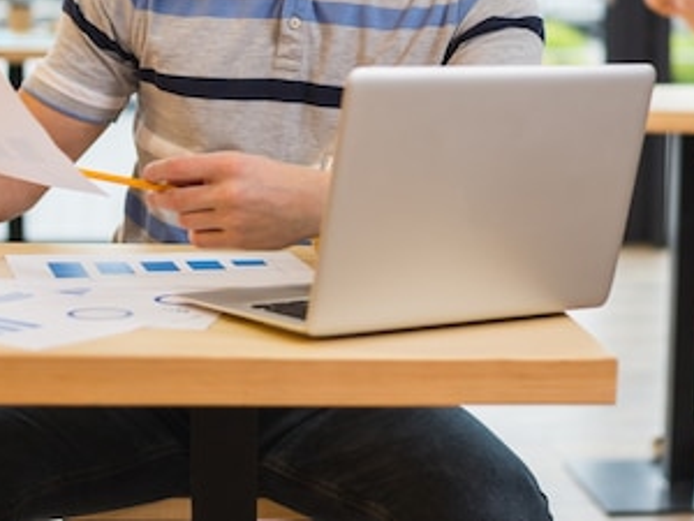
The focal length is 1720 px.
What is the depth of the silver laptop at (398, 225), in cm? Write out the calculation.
Edge pixels: (182, 298), (611, 292)
True size ~ 34.7 cm
Size in pixels = sqrt((611 - 182)**2 + (298 - 292)**2) = 429 px
Distance = focal length * true size / size in pixels = 1720 * 34.7 / 429 = 139.1 cm
